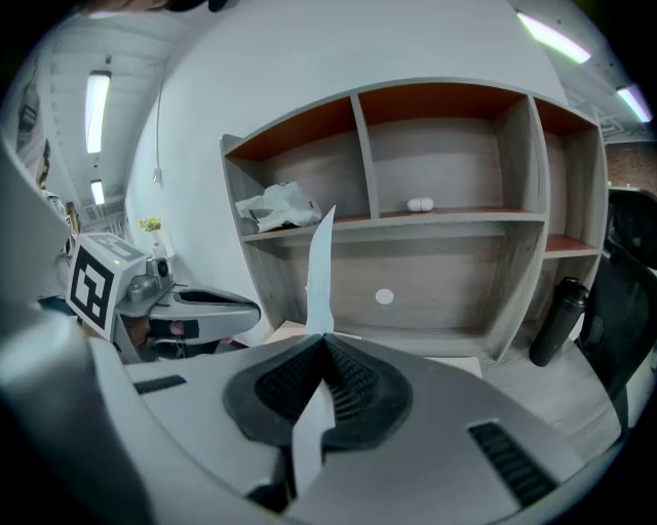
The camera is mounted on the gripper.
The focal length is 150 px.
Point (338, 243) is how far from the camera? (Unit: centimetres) 39.9 centimetres
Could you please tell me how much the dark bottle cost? Sorry, the photo can't show its price.
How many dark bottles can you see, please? There is one dark bottle in view.
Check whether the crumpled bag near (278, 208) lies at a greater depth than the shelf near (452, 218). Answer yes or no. yes
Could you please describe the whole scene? This is a wide, fisheye view of an indoor room with white walls and bright ceiling lights. A greyish wooden shelving unit with reddish surfaces stands in the middle, holding a crumpled bag and a small white object, with a dark bottle and a black chair to the right. On the left are a white box with a black and white square pattern and some yellow flowers, while parts of a gripper fill the foreground.
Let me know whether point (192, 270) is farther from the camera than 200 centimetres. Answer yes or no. no
